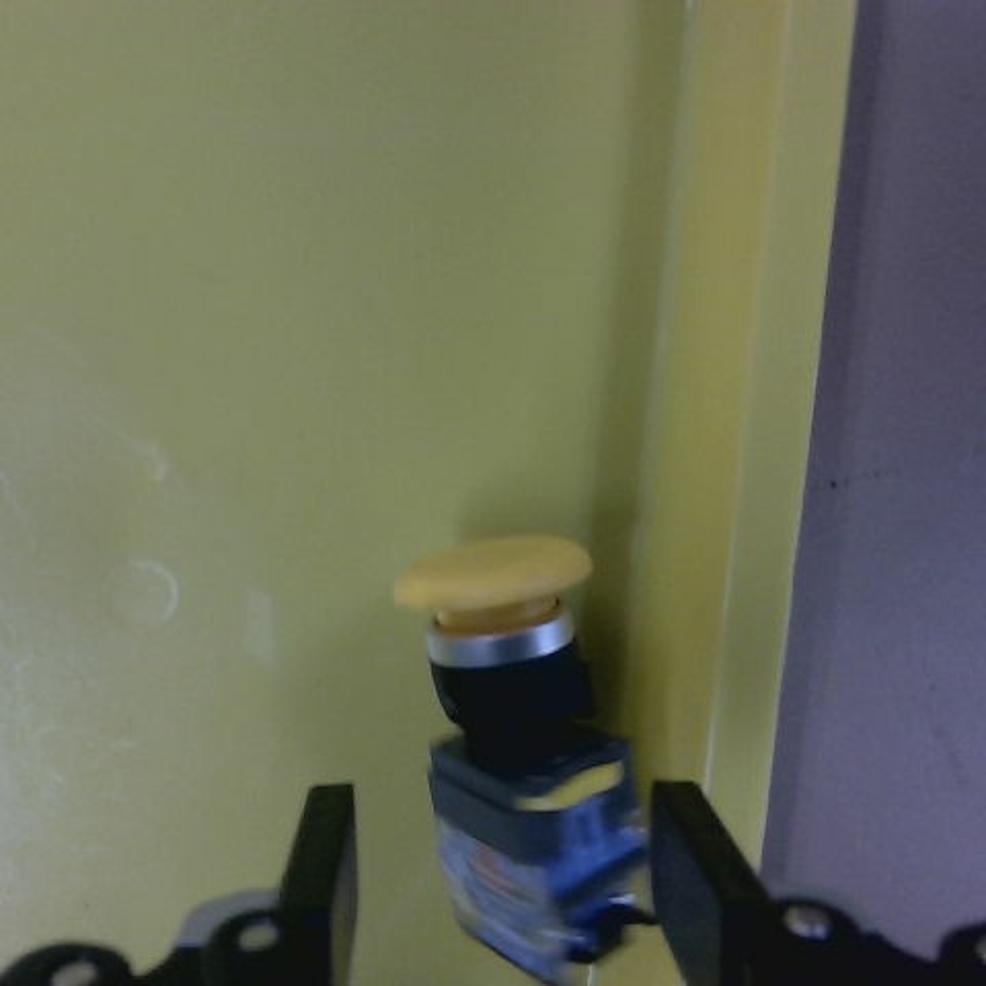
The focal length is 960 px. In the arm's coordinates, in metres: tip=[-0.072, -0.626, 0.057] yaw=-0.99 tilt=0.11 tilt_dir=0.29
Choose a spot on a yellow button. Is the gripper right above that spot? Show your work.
Yellow button: pixel (498, 574)
Spot straight below the gripper: (495, 813)
Offset right in the image ≈ 0.001 m
Offset up in the image ≈ 0.042 m
Image right, in the arm's axes = (cos(yaw), sin(yaw)) = (cos(-0.99), sin(-0.99)) = (0.549, -0.836)
Image up, in the arm's axes = (-sin(yaw), cos(yaw)) = (0.836, 0.549)
Move = offset right × image right + offset up × image up = 0.001 × (0.549, -0.836) + 0.042 × (0.836, 0.549) = (0.036, 0.022) m
Target = tip + move = (-0.072, -0.626) + (0.036, 0.022) = (-0.036, -0.604) m
Length of the move = √(0.036² + 0.022²) = 0.042 m
Lined up (within 0.02 m)? 0.042 ≥ 0.02, so no
